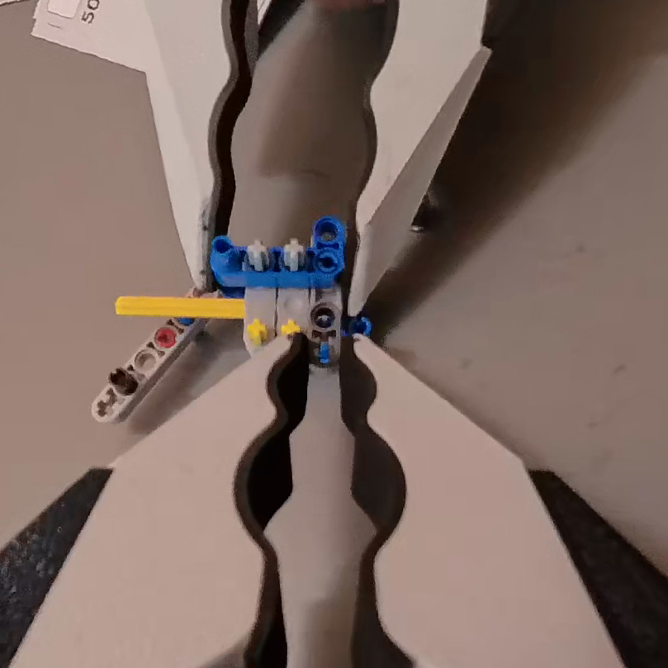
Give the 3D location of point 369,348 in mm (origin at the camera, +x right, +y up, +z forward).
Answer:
(7, -4, 127)

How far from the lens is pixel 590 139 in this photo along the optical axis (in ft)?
0.640

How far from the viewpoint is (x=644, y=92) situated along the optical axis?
0.198m

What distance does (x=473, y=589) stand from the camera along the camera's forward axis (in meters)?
0.075

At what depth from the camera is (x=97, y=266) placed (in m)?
0.217

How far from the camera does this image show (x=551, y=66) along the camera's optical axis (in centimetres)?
21.1

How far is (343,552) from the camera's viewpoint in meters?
0.155

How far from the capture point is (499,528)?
0.084 metres

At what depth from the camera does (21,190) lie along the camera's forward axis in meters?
0.242

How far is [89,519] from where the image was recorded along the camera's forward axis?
0.085m
